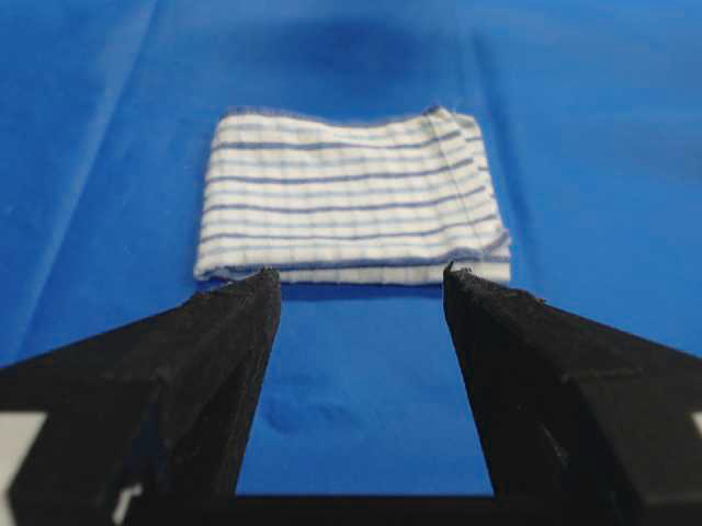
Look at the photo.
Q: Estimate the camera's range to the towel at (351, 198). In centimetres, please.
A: 44.5 centimetres
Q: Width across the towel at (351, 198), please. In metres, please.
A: 0.183 metres
